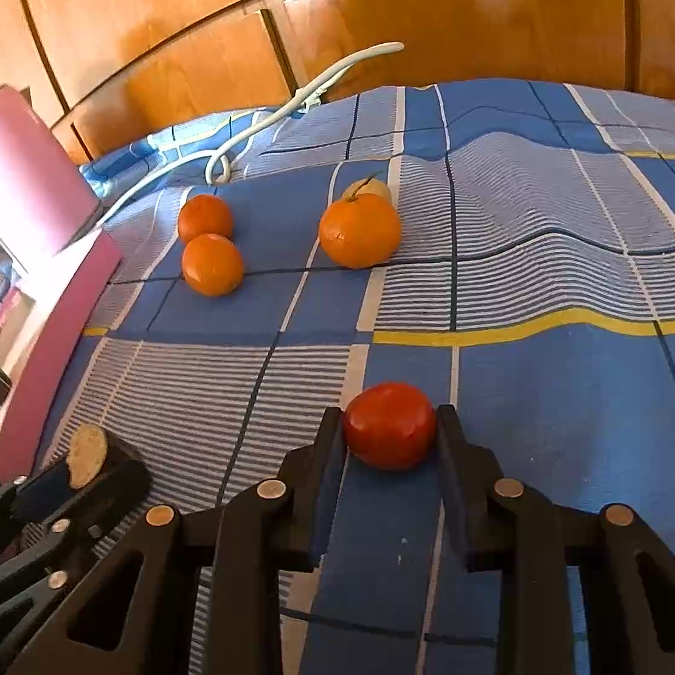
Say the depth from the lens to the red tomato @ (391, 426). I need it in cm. I'd say 11 centimetres.
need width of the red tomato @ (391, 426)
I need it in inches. About 1 inch.
